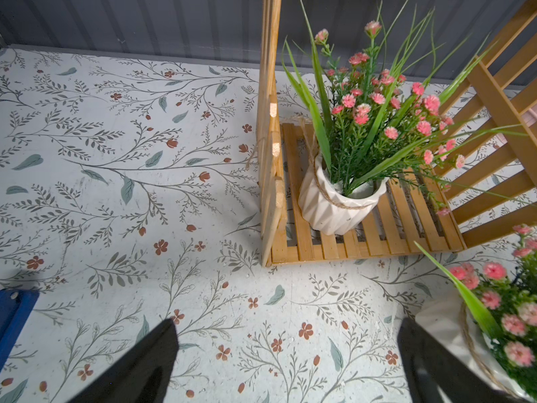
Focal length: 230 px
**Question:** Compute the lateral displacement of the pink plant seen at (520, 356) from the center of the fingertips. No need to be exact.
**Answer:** Something like 159mm to the right.

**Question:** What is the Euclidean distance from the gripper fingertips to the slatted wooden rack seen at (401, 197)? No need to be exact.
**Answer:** Looks like 304mm.

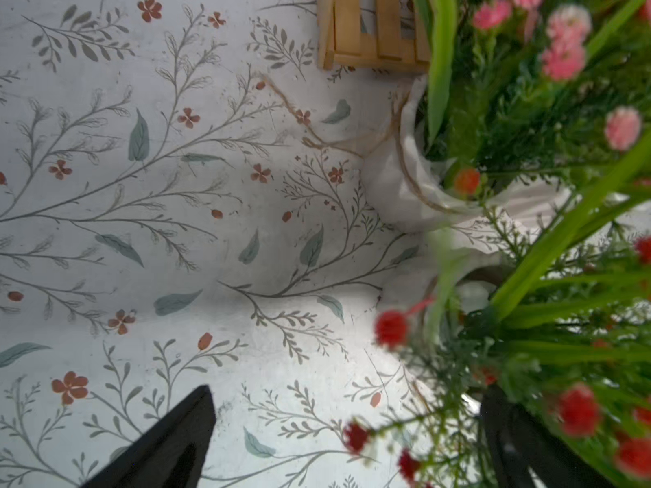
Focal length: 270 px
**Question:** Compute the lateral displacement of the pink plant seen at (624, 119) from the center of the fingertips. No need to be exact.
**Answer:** Something like 76mm to the right.

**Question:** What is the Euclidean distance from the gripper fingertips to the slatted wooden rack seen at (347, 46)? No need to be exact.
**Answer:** Looks like 218mm.

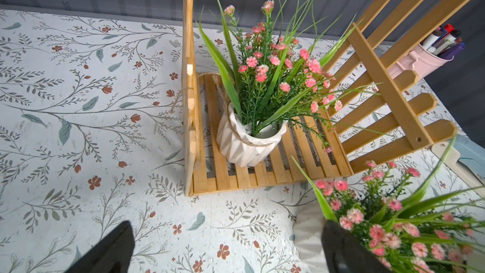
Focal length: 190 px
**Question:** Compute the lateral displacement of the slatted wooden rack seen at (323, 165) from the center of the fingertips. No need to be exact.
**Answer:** Something like 167mm to the right.

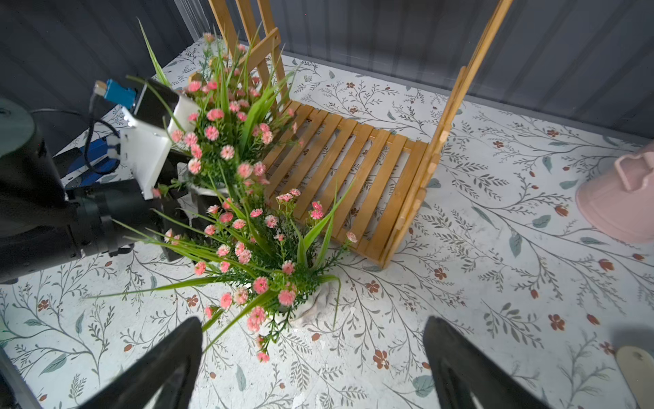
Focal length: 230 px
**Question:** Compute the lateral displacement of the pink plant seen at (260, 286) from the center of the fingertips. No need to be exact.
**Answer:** Something like 43mm to the left.

